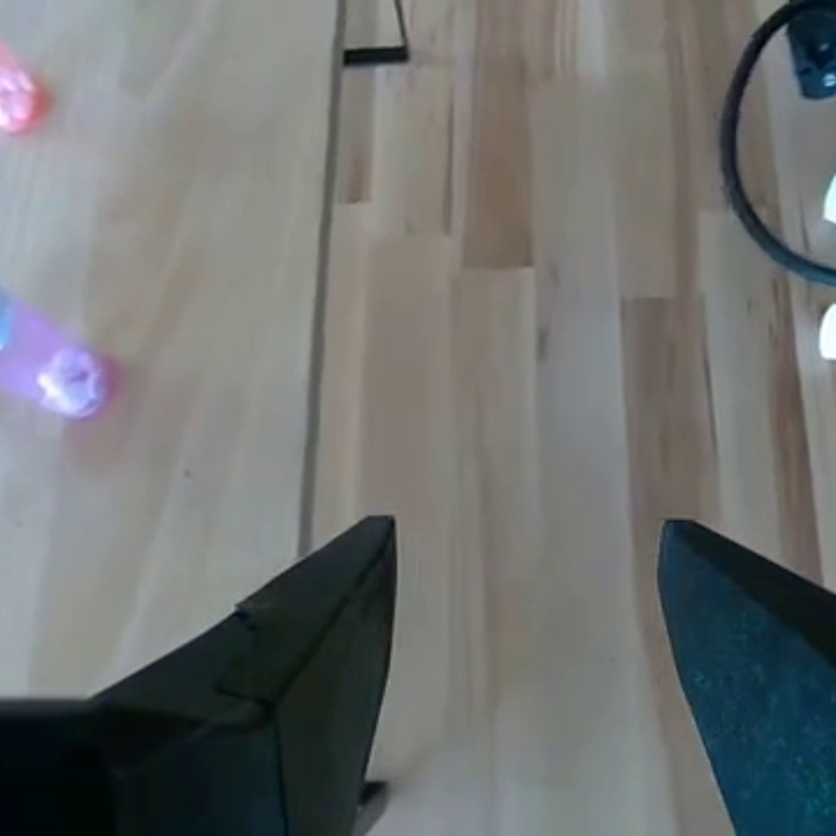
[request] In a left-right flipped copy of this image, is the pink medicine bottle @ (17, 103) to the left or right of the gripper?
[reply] right
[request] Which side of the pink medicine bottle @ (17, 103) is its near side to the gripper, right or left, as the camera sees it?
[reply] right
